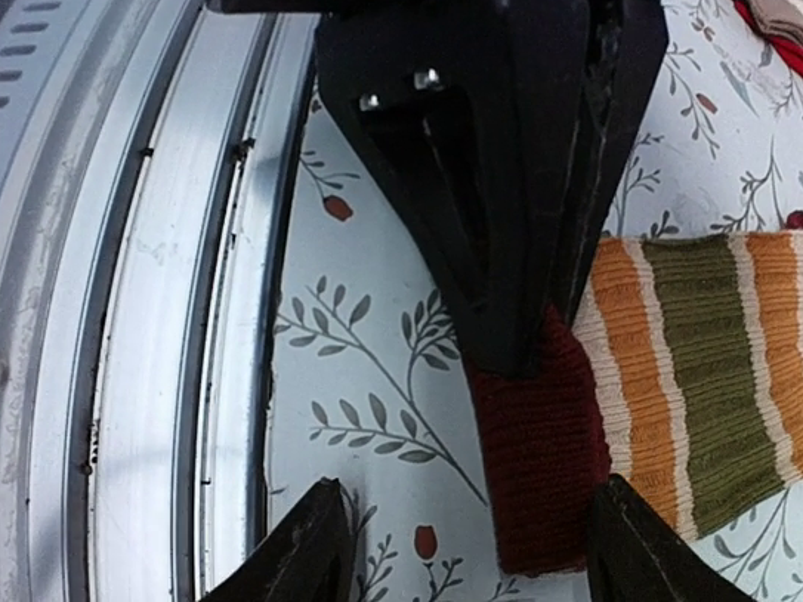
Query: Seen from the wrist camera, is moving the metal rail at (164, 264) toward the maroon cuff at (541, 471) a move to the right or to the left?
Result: right
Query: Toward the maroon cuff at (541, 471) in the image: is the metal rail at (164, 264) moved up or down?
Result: down
